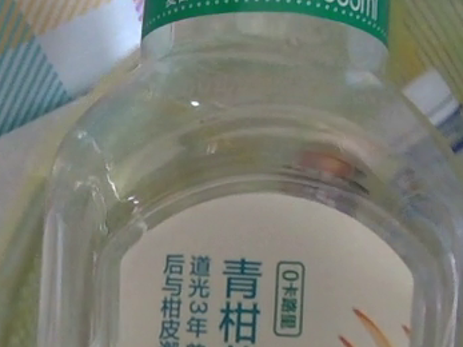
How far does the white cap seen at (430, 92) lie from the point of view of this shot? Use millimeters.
approx. 196 millimeters
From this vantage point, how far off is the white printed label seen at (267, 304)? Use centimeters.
approx. 6.0 centimeters
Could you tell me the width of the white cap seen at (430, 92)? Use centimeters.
approx. 1.9 centimeters
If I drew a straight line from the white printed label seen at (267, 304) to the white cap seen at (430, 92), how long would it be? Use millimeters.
approx. 161 millimeters
